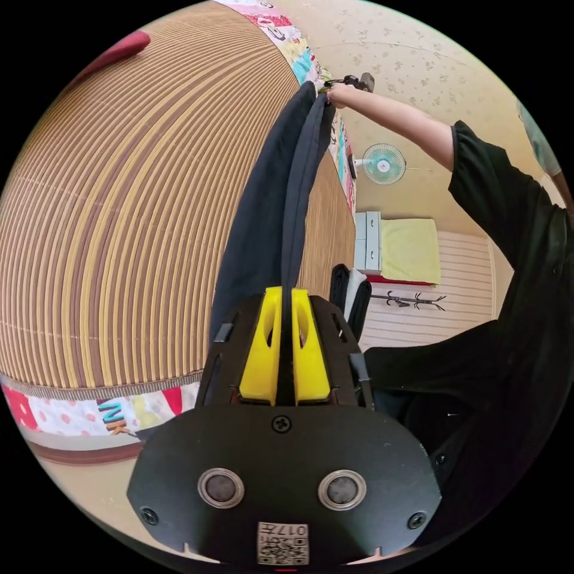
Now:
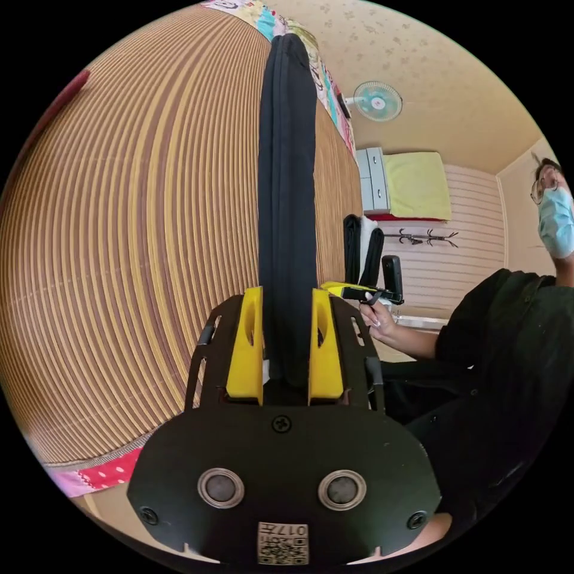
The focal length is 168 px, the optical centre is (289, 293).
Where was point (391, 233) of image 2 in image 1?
[379, 294]
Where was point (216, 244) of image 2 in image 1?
[194, 235]
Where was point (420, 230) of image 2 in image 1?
[408, 293]
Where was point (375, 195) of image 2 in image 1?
[368, 256]
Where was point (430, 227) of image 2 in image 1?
[419, 291]
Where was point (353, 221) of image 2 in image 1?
[342, 271]
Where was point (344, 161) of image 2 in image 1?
[342, 215]
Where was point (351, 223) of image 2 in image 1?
[340, 273]
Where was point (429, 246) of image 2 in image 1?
[416, 309]
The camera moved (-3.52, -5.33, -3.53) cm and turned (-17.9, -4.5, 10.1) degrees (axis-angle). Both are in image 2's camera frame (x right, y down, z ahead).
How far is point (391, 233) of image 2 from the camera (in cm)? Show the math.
In image 1: (379, 294)
Lens distortion: too large to triangulate
Estimated depth ≈ 243.0 cm
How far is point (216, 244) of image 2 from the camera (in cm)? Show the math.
In image 1: (194, 235)
Lens distortion: too large to triangulate
Estimated depth ≈ 23.5 cm
